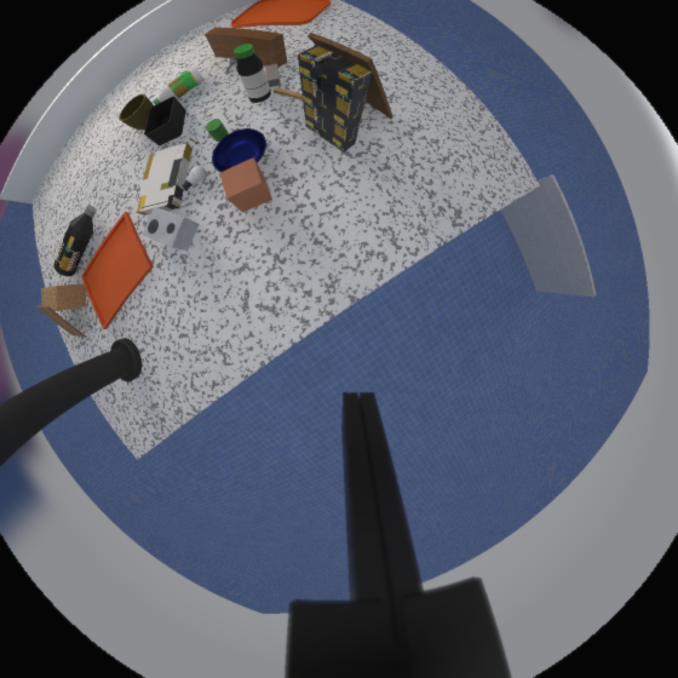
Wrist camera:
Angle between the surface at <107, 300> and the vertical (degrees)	90
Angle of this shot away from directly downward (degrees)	12
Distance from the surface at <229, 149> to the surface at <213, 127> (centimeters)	5.4
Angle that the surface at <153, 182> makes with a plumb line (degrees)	90
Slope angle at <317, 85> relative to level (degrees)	90
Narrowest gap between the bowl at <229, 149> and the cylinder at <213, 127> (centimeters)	1.5
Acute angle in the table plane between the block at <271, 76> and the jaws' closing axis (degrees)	79
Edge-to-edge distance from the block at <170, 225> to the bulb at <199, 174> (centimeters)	4.5
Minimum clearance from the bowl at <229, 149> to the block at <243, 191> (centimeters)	1.4
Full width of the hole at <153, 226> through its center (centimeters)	2.5
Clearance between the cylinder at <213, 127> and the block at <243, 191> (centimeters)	12.2
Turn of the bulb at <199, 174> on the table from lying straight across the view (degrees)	43
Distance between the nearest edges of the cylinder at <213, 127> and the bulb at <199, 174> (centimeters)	6.3
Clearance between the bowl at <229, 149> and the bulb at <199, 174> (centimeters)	1.9
